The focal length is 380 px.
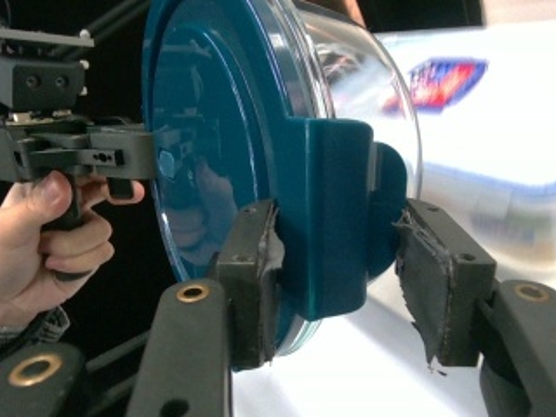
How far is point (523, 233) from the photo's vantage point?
0.17 m

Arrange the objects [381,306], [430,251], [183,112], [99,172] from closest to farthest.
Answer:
[430,251] < [183,112] < [99,172] < [381,306]

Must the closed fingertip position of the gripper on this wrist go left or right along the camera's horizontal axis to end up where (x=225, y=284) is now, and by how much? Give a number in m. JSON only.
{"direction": "left", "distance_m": 0.027}

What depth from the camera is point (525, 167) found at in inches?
5.89

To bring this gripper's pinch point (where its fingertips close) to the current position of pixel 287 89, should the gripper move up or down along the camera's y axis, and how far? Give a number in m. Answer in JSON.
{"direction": "up", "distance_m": 0.034}

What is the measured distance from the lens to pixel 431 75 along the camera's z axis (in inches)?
9.16

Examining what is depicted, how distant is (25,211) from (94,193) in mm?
51

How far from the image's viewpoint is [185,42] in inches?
5.83

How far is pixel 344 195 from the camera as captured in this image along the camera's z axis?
0.285 ft

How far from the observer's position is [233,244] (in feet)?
0.25

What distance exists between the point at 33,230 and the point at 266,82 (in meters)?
0.22

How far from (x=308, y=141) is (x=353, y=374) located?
15.32 inches

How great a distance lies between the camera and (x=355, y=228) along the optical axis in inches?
3.53

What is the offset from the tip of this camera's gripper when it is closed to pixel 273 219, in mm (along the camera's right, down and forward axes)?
(-18, -4, -20)

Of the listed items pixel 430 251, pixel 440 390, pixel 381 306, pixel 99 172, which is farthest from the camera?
pixel 381 306

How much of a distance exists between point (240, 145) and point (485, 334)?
0.259ft

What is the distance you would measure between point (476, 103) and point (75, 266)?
27.8cm

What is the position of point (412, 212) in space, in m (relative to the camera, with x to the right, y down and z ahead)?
(0.034, 0.001, 0.093)

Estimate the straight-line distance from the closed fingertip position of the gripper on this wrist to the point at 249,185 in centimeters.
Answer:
2.9

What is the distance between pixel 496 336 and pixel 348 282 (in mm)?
36

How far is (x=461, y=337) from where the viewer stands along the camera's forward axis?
7.1cm

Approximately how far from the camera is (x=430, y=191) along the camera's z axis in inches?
7.35

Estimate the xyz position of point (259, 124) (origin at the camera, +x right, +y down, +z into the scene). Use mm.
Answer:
(-5, -22, 98)

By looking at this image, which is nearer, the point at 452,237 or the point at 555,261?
the point at 452,237

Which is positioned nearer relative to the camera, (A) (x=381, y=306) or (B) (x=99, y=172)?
(B) (x=99, y=172)

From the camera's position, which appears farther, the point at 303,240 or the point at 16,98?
the point at 16,98

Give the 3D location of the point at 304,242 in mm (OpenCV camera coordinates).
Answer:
(6, 8, 89)
